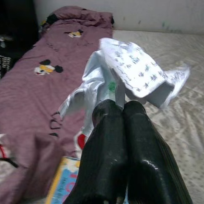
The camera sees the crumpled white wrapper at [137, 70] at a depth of 107 mm.
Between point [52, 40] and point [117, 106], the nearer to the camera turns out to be point [117, 106].
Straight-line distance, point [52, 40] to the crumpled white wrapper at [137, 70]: 1015 mm.
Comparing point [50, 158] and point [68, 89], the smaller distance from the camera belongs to point [50, 158].
